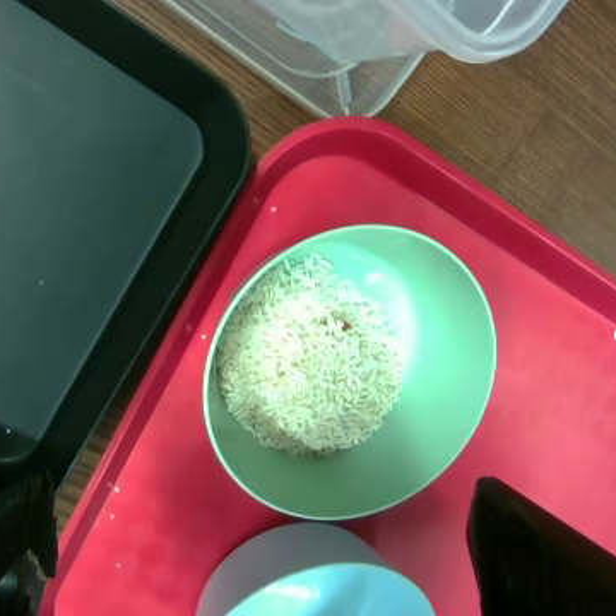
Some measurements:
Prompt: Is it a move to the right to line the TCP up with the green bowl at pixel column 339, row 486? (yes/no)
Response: yes

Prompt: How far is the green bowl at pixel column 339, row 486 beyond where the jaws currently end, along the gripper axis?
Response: about 11.2 centimeters

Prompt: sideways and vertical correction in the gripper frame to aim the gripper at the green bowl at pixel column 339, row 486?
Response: 3.3 centimeters right, then 10.3 centimeters down

